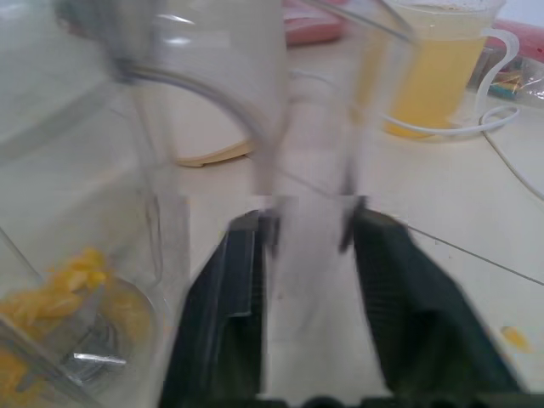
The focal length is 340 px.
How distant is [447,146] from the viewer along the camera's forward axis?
30.1 centimetres

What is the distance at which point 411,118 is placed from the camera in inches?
11.69

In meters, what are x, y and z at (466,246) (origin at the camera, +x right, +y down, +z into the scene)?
(0.129, 0.027, 0.222)

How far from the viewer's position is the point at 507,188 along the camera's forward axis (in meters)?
0.263

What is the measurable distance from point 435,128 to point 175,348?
0.306 meters

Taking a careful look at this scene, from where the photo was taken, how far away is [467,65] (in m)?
0.279

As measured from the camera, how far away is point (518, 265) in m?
0.212

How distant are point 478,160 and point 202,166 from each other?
23.4 cm

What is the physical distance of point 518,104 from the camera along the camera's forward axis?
0.342 metres

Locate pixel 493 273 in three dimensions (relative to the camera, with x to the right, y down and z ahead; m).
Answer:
(0.138, 0.042, 0.208)

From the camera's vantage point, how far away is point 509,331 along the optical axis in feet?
0.598

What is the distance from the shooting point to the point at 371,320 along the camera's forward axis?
7.6cm

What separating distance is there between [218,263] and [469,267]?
0.645ft

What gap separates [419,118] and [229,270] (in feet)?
0.928

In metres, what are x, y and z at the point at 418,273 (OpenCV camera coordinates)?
(0.030, 0.013, 0.067)

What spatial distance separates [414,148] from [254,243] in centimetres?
26.5

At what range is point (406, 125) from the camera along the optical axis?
29.6 centimetres
